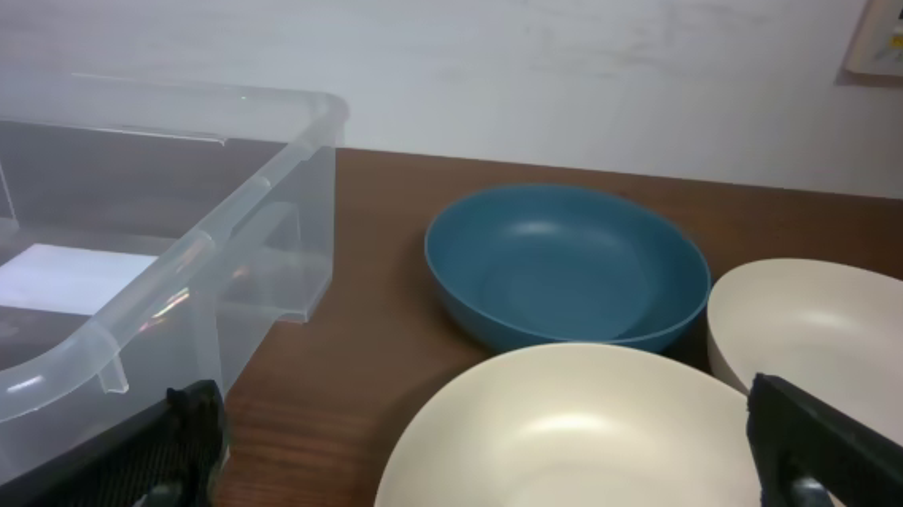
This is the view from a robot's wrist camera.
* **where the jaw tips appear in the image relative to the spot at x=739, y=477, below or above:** Above
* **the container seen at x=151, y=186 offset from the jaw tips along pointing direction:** 295 millimetres
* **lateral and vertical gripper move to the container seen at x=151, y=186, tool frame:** Left 250 millimetres, down 70 millimetres
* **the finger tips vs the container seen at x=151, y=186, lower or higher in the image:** Lower
